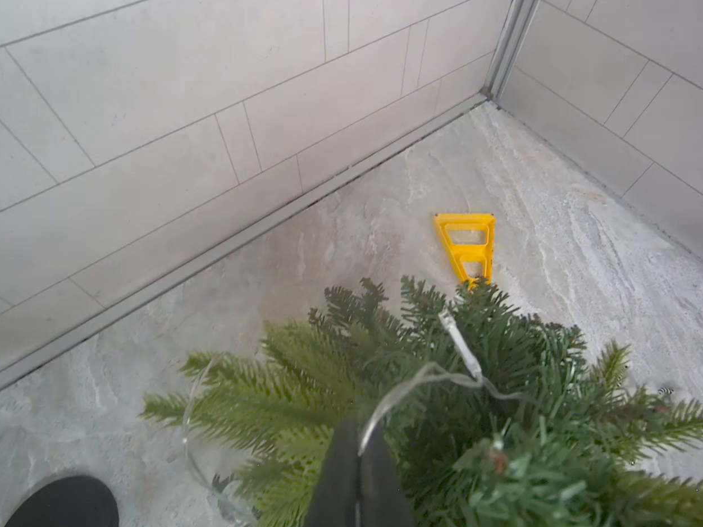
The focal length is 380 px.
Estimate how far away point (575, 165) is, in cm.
66.5
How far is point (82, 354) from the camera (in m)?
0.472
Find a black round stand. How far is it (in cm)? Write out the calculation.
Pixel: (72, 509)
Endpoints: (19, 507), (117, 507)
Apparent size = 117 − 19 = 98 px
Real size ≈ 9.5 cm
Distance from the camera = focal length × real size ÷ apparent size = 380 × 9.5 ÷ 98 = 36.8 cm
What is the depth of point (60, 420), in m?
0.434
